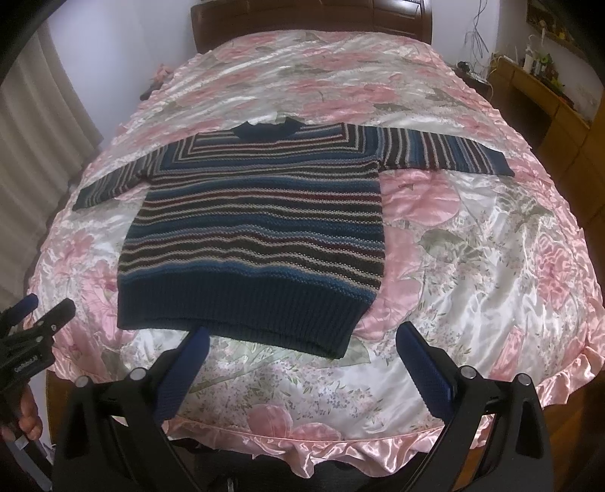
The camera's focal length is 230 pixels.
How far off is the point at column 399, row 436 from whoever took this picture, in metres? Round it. Maybe 0.22 metres.
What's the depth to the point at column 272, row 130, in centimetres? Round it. It's 55 centimetres away.
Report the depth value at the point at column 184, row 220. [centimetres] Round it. Roughly 40 centimetres.
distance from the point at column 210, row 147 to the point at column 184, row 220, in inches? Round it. I get 10 inches.
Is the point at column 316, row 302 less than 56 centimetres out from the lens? Yes.
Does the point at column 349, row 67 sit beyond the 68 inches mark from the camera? No.
